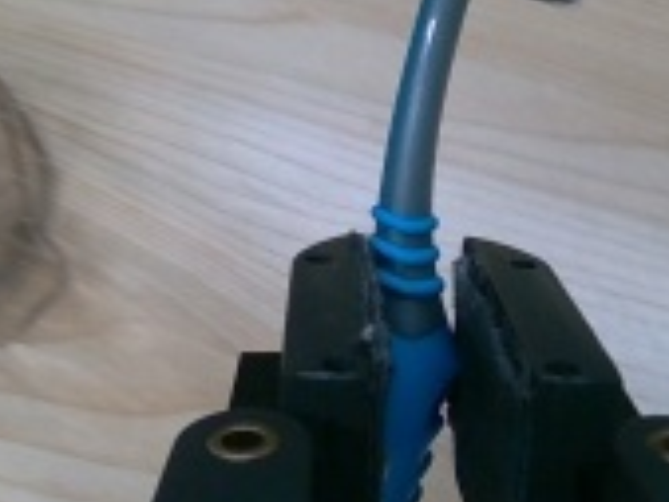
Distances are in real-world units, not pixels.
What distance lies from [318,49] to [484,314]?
0.16 m

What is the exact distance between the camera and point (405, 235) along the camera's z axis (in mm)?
96

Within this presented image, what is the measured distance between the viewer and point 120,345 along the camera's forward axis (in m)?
0.21

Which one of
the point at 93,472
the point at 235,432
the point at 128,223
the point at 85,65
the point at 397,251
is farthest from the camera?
the point at 85,65

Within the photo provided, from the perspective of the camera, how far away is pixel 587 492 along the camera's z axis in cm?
7.7

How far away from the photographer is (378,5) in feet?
0.79

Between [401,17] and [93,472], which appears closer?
[93,472]

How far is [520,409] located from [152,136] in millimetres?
177

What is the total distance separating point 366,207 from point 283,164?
0.085ft

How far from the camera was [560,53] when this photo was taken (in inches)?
8.81

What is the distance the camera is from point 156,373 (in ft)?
0.67

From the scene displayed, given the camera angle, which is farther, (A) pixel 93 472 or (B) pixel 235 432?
(A) pixel 93 472

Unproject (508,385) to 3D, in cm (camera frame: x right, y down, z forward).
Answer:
(1.6, 1.3, 8.1)

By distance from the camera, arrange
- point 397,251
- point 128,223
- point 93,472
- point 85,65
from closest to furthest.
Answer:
1. point 397,251
2. point 93,472
3. point 128,223
4. point 85,65

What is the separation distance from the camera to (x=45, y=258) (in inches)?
8.67

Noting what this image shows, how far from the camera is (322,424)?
7.8 centimetres

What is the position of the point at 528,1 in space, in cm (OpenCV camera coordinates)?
(5.2, -6.7, 23.2)

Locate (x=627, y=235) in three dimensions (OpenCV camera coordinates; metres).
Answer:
(0.068, -0.004, 0.200)

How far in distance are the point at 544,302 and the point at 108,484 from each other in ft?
0.45

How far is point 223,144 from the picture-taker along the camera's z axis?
0.23 meters

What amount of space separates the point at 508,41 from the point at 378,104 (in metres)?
0.04

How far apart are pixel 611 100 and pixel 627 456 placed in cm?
16.1

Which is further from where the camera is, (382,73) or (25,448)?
(382,73)
